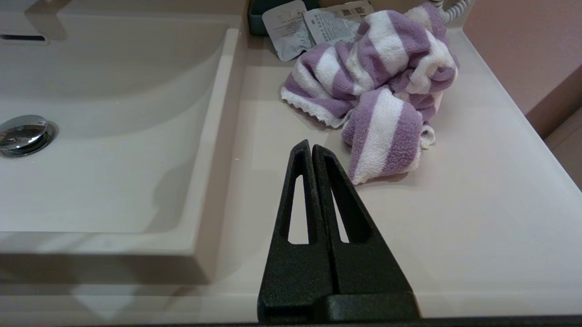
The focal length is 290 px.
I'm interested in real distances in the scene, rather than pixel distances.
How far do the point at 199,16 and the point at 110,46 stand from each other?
0.433 ft

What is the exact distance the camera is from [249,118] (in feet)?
1.14

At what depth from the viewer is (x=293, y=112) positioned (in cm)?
35.3

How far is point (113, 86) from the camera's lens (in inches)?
16.55

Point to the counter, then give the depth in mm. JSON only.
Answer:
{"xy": [477, 204], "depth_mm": 286}

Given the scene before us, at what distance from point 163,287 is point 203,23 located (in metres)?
0.31

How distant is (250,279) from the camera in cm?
23.7

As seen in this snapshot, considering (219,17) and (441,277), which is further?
(219,17)

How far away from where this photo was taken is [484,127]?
352mm

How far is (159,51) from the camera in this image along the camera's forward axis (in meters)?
0.39

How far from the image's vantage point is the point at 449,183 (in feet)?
0.99

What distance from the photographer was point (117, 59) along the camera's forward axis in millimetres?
405

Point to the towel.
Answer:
(377, 91)

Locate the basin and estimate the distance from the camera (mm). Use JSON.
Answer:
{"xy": [113, 136], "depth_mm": 382}

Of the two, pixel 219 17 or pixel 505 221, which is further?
pixel 219 17

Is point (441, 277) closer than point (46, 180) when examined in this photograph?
Yes

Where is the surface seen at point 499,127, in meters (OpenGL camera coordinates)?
(0.251, 0.044, -0.352)

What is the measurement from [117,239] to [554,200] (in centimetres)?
39.3

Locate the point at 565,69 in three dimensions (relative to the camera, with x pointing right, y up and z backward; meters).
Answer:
(0.536, 0.186, -0.569)

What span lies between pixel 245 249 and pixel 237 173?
8.1cm
